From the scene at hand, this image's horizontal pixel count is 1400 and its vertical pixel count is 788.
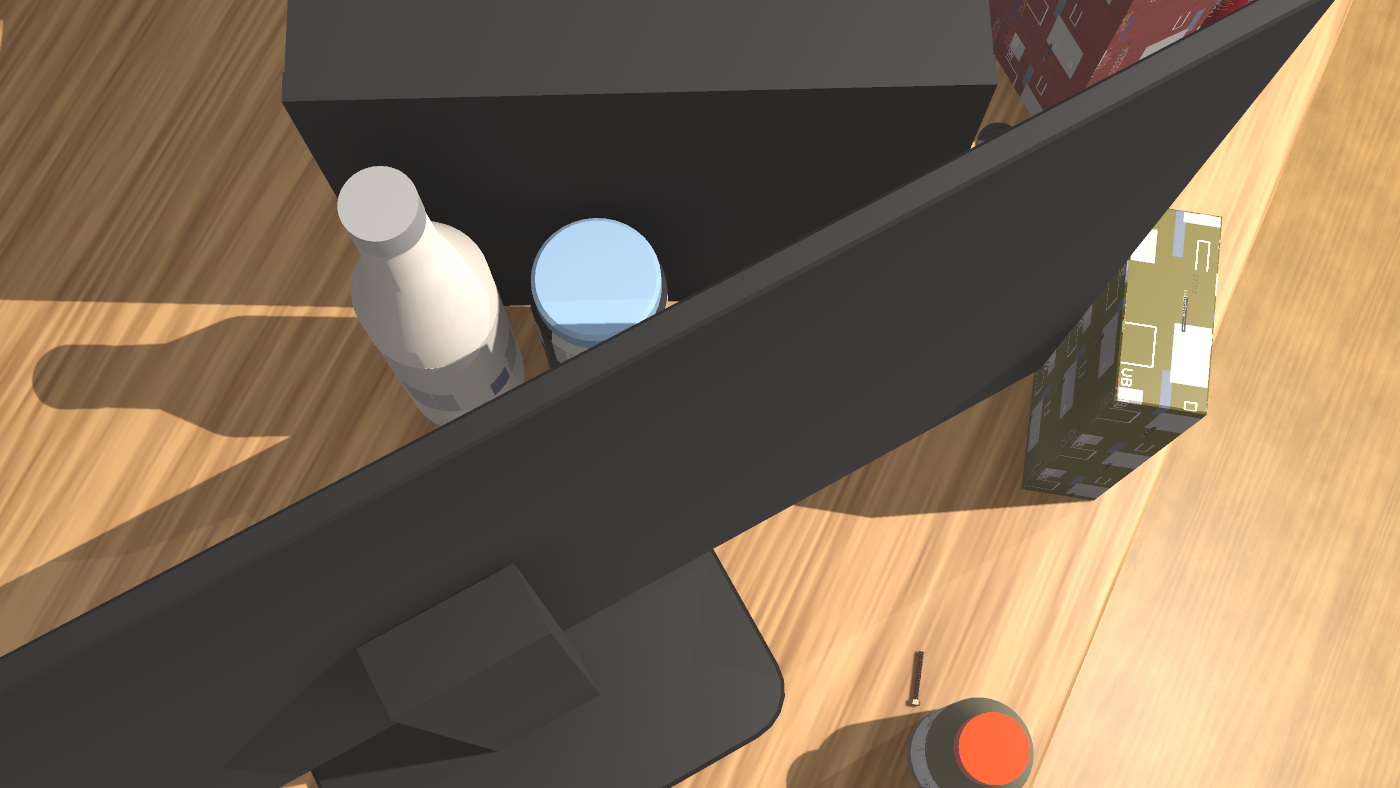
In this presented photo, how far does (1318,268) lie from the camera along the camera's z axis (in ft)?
5.806

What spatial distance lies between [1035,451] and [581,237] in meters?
0.252

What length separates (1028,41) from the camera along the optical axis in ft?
2.582

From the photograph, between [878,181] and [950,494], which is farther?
[950,494]

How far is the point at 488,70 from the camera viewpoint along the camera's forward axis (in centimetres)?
56.6

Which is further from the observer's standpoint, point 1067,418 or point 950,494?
point 950,494

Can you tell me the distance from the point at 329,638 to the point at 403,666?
0.032 metres

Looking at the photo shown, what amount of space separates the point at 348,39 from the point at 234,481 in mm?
288

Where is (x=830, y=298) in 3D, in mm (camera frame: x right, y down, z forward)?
(34, -25, 393)

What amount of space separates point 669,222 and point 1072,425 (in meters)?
0.201

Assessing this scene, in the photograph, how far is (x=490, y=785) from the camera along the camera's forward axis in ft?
2.372

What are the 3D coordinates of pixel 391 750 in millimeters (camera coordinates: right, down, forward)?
(-147, 170, 727)

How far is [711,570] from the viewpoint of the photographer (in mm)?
750

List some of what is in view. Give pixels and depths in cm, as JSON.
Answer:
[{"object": "box", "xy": [1129, 365], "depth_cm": 60.6}, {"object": "bolt", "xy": [917, 680], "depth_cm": 74.4}]

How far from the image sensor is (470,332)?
64.9cm

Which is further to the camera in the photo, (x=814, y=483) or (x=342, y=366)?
(x=342, y=366)

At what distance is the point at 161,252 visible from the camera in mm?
803

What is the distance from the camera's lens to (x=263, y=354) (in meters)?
0.788
